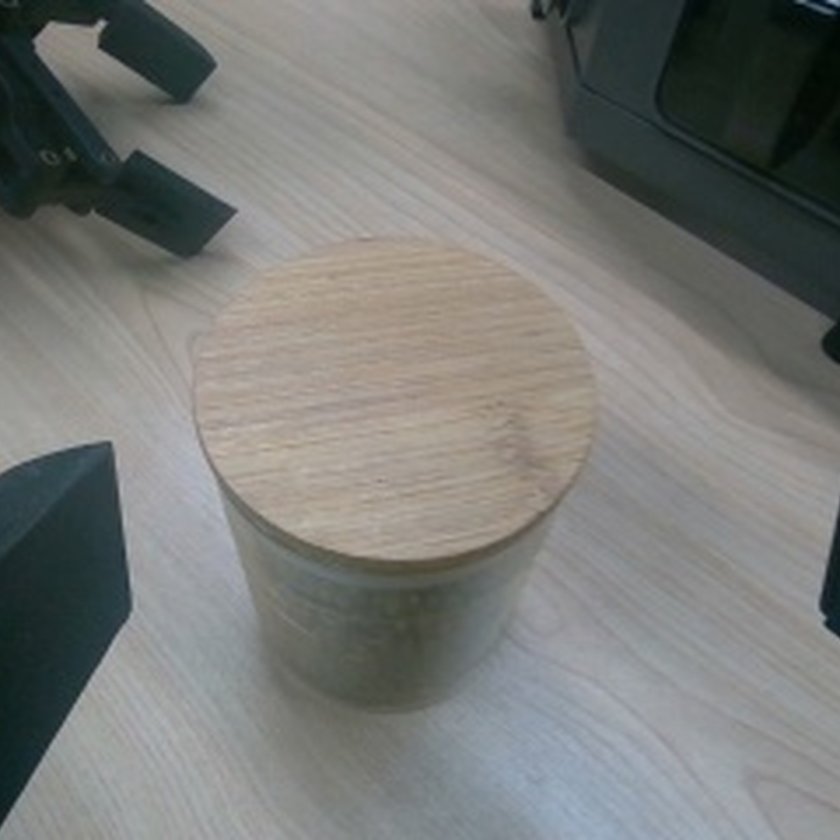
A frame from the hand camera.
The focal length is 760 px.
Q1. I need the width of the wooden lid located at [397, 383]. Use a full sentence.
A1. The breadth of the wooden lid located at [397, 383] is about 0.060 meters.

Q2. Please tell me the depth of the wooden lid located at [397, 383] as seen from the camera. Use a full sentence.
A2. The camera is separated from the wooden lid located at [397, 383] by 0.117 meters.

